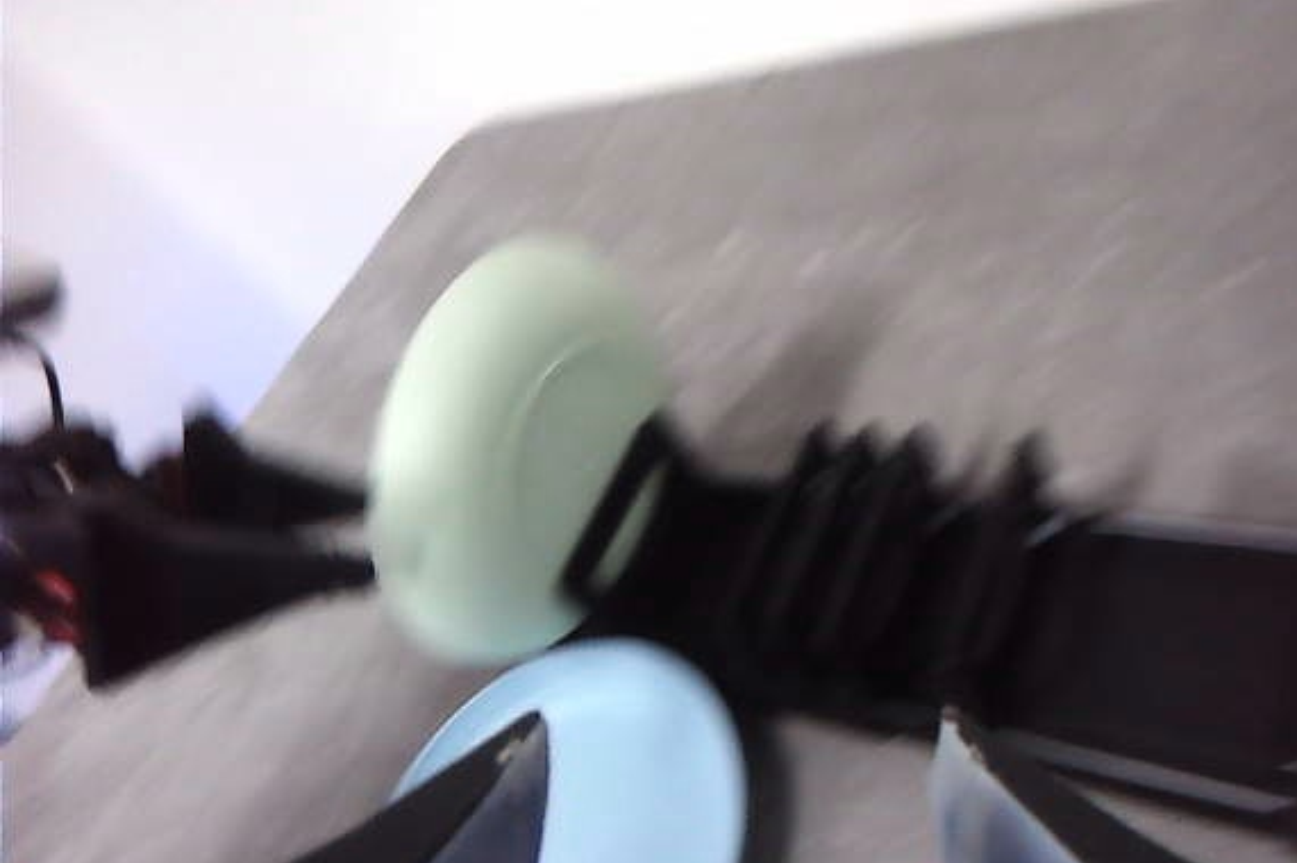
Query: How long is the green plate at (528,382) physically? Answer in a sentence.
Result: That's around 0.185 meters.
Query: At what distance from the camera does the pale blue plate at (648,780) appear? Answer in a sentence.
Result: I'd say 0.476 meters.
